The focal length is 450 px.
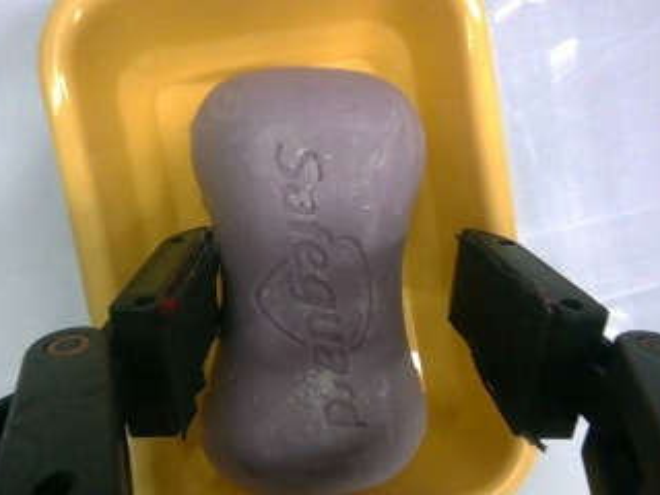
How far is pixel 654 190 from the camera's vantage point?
0.147 m

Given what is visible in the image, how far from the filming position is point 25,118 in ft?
0.367

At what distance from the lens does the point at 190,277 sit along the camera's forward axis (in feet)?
0.233

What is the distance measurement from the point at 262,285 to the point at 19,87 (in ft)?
0.300

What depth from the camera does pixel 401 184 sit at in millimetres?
79

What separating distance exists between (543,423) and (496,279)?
2.4 centimetres

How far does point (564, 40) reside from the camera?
13.7 centimetres

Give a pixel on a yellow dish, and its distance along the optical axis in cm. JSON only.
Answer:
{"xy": [83, 155], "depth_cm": 8.2}

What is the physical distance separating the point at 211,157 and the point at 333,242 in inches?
1.03

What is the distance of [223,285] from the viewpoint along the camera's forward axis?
83 mm

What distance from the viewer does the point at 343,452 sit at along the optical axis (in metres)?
0.087

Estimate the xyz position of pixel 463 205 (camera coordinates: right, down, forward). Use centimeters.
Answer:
(3.0, -1.0, 10.6)

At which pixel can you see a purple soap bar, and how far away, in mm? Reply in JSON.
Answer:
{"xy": [312, 279], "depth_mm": 78}

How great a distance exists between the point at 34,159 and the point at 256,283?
8.0 centimetres

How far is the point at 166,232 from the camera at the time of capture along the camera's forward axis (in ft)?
0.350

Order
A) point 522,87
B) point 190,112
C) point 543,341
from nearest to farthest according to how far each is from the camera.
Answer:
1. point 543,341
2. point 190,112
3. point 522,87

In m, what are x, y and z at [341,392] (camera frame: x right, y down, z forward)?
(0.002, 0.025, 0.078)

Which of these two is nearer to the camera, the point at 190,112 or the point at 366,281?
the point at 366,281

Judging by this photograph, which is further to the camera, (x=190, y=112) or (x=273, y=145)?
(x=190, y=112)
